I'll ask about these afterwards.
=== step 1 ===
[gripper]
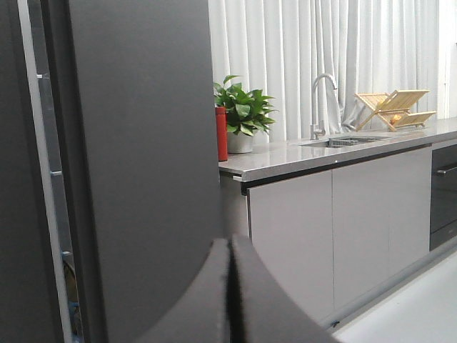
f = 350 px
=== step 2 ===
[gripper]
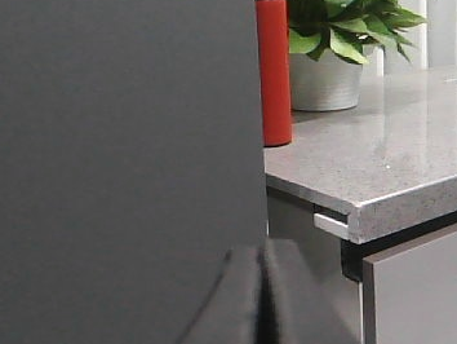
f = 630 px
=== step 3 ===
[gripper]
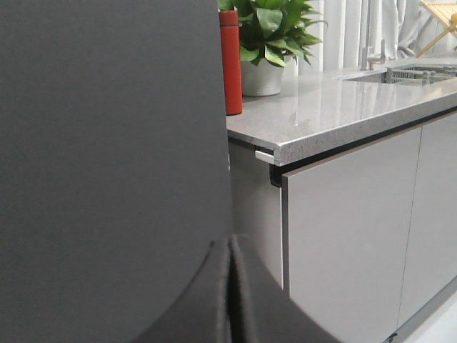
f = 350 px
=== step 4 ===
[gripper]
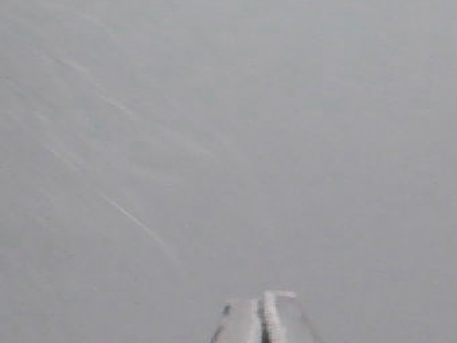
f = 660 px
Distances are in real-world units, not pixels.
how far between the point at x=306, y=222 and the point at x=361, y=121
50 mm

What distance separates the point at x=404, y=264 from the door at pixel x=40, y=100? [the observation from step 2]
484 mm

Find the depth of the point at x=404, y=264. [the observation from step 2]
741 mm

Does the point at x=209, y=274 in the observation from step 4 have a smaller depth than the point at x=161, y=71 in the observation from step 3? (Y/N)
Y

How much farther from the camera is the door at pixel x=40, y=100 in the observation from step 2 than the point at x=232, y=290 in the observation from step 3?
325 mm

